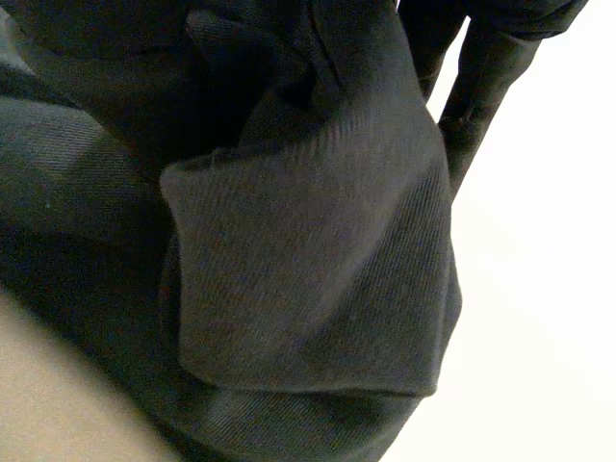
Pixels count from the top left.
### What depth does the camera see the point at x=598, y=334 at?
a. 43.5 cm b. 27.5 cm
a. 43.5 cm

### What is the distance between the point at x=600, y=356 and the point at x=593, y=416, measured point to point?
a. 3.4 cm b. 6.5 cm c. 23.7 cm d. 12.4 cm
b. 6.5 cm

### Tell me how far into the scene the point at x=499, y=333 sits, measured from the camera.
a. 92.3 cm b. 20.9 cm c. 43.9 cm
c. 43.9 cm

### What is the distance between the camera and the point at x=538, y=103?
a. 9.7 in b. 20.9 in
b. 20.9 in

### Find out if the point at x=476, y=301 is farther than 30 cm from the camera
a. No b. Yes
b. Yes

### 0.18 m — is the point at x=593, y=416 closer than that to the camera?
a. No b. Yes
a. No

